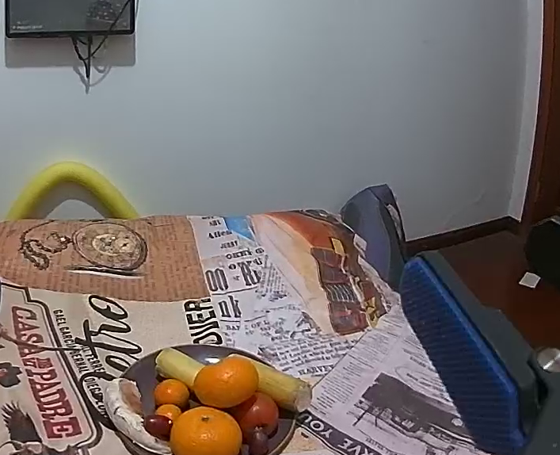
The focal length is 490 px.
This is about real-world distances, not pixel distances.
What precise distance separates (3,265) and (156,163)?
946mm

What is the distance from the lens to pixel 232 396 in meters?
0.455

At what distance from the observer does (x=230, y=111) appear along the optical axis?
5.246ft

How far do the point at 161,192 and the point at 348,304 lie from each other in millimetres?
1039

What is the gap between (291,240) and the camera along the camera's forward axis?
34.22 inches

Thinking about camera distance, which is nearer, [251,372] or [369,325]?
[251,372]

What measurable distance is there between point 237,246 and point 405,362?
1.235 feet

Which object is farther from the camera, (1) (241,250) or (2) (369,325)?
(1) (241,250)

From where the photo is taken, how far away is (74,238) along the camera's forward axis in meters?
0.783

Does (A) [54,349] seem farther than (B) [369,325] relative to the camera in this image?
No

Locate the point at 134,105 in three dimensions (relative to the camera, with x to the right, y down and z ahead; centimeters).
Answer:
(-46.2, -38.3, 146.4)

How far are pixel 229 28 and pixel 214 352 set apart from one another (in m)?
1.214

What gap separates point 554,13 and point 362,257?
5.826ft

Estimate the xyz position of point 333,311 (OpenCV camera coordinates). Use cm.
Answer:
(8.1, 12.7, 72.0)

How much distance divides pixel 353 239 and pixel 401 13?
117.9 cm

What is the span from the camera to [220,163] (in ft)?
5.448

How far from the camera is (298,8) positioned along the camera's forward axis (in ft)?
5.106

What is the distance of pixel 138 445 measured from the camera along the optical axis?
1.439 feet

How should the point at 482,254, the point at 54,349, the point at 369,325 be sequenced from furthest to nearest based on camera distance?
the point at 482,254 → the point at 369,325 → the point at 54,349

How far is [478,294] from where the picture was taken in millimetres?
1908

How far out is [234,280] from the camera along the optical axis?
0.792 metres

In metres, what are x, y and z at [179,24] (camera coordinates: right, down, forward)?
(-0.312, -0.636, 1.421)

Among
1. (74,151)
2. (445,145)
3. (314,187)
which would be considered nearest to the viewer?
(74,151)
